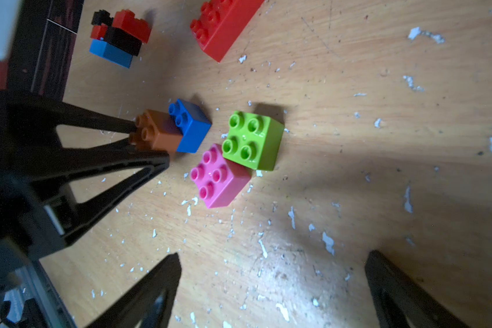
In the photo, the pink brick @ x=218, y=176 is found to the left of the gripper.
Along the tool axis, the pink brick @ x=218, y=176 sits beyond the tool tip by 4.9 cm.
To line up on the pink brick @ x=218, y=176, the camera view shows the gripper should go up.
